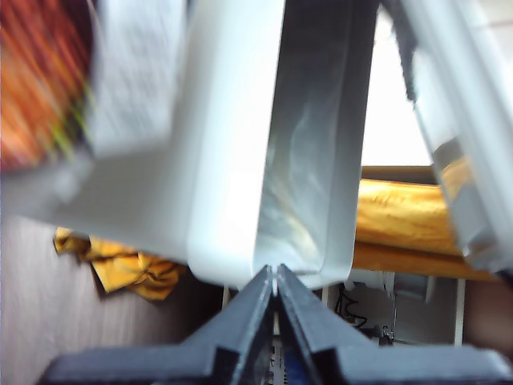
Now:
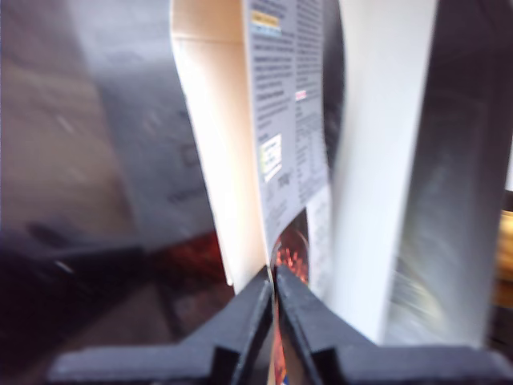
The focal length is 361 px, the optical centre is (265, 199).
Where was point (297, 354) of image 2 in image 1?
on the gripper
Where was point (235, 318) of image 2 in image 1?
on the gripper
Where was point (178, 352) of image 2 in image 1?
on the gripper
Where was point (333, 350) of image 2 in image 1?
on the gripper
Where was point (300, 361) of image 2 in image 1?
on the gripper
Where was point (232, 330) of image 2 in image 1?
on the gripper
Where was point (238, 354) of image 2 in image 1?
on the gripper
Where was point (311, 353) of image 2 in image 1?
on the gripper
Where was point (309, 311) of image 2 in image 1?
on the gripper
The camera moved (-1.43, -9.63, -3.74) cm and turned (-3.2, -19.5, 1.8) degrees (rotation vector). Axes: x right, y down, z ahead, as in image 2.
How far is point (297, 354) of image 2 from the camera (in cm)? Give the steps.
Match in image 1: it moves with the camera, so can't triangulate
Depth by eye ≈ 8.9 cm
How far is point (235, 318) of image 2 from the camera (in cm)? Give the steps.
Match in image 1: it moves with the camera, so can't triangulate
Depth by eye ≈ 9.2 cm
